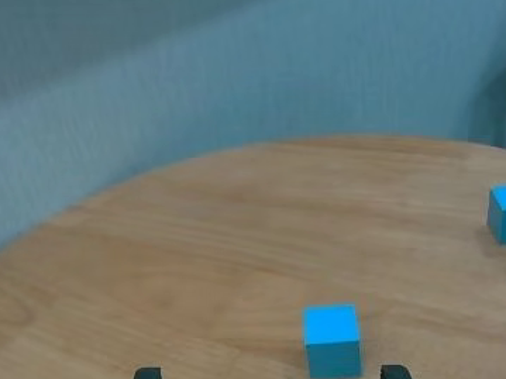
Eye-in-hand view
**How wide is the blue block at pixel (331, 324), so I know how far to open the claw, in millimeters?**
30

